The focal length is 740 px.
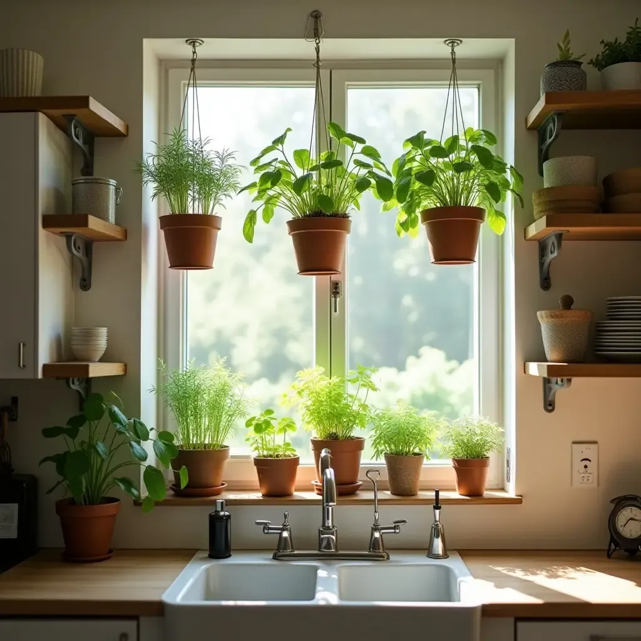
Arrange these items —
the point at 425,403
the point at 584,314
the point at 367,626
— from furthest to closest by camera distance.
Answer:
the point at 425,403 > the point at 584,314 > the point at 367,626

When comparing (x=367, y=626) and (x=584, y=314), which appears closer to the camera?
(x=367, y=626)

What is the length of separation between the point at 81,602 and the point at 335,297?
125cm

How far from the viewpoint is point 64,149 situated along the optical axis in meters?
2.33

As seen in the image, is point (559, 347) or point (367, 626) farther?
point (559, 347)

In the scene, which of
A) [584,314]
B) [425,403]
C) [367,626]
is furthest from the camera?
[425,403]

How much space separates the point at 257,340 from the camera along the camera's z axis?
102 inches

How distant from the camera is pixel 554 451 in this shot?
236 cm

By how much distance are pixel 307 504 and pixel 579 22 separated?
1.78 meters

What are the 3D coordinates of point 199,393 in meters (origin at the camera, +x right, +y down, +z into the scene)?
(-0.39, 0.23, 2.38)

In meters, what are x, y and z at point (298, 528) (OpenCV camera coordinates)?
(-0.07, 0.66, 2.35)

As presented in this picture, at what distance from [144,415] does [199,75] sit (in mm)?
1194

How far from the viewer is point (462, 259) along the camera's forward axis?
89.4 inches

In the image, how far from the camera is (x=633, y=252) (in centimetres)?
238

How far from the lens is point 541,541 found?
235 centimetres

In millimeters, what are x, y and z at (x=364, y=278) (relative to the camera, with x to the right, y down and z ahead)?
(155, -146, 2598)

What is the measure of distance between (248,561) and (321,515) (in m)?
0.28

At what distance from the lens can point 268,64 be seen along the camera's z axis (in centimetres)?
259

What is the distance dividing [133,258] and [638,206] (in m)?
1.56

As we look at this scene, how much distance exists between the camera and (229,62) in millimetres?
2592

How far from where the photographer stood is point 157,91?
2588 millimetres

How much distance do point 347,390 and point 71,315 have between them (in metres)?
0.95
